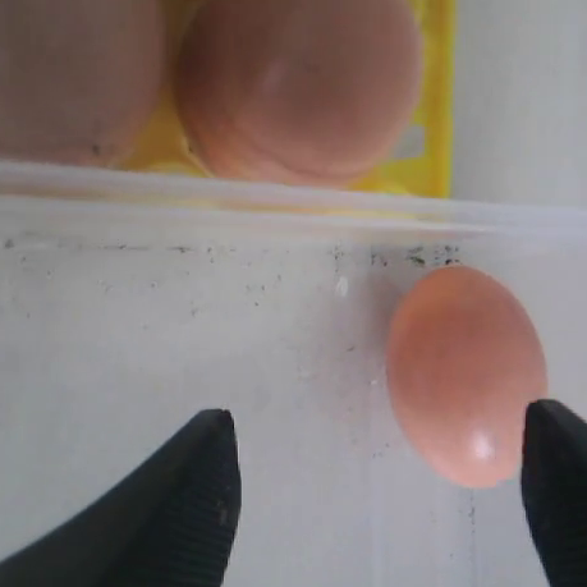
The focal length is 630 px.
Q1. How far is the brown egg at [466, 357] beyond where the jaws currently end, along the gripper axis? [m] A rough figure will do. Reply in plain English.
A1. I'd say 0.03 metres.

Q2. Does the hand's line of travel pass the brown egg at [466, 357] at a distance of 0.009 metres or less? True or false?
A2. false

